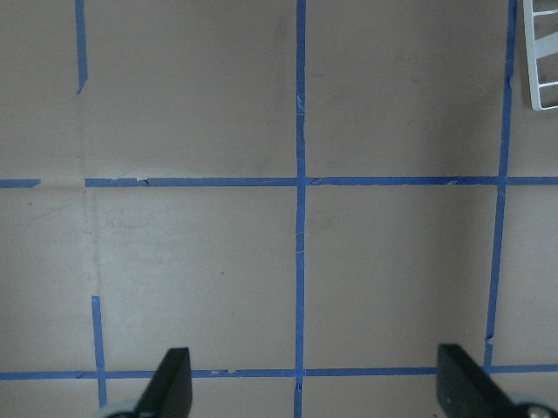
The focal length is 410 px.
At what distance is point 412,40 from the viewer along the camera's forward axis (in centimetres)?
45.2

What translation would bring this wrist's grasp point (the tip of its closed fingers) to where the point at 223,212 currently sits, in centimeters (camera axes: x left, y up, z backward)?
(7.9, 5.3, -31.5)

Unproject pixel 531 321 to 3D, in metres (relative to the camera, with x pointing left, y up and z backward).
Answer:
(-0.312, -0.140, -0.502)

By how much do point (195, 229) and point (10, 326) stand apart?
0.258 m

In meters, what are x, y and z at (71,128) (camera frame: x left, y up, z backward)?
(0.236, 0.091, -0.458)

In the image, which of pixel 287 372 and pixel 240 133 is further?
pixel 287 372

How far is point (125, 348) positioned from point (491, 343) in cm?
45.3

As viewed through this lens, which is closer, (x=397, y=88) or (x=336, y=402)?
(x=397, y=88)

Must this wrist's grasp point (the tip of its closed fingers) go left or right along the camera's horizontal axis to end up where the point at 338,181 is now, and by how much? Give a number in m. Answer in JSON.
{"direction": "right", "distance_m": 0.056}

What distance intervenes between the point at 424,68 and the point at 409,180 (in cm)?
12.7

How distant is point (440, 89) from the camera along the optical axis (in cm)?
46.0

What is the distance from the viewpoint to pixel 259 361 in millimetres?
502

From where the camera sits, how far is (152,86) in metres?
0.454

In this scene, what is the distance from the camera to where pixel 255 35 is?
448mm

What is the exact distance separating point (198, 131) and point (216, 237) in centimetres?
12.4

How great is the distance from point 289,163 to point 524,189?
0.280 meters

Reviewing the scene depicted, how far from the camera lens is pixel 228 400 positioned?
0.509m

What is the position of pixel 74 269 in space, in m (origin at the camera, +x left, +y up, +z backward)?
(0.245, -0.072, -0.482)

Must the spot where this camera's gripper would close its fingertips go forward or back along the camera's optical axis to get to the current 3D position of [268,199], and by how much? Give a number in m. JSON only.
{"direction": "forward", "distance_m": 0.314}

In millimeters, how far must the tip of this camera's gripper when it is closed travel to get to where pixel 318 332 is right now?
353

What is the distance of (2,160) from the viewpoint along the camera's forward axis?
46.2cm

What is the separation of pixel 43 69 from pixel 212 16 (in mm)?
197

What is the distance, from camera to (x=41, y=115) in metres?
0.456

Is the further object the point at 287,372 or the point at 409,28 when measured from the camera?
the point at 287,372

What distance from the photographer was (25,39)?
444mm
